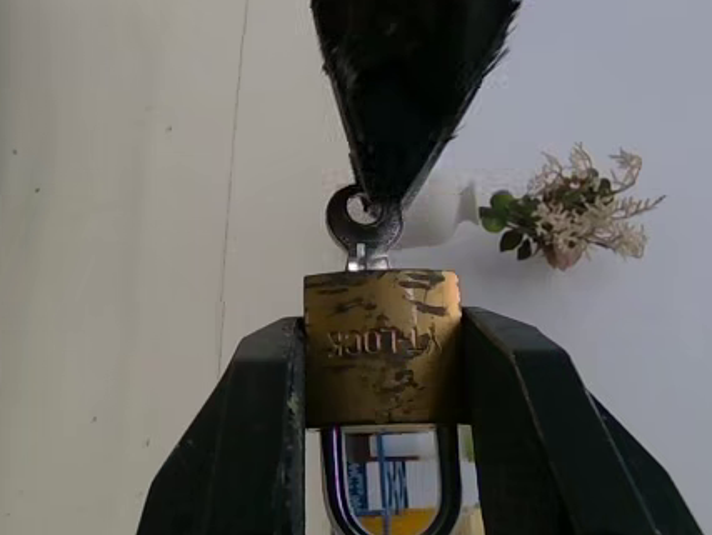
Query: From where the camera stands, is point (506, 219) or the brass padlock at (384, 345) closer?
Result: The brass padlock at (384, 345).
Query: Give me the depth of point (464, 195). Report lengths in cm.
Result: 60.0 cm.
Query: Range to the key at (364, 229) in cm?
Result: 10.7 cm.
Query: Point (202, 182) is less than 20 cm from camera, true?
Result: Nope.
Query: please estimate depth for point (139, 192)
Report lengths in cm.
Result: 24.9 cm.
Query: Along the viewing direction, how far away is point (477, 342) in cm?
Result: 9.1 cm.
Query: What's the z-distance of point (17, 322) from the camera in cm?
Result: 17.3 cm.
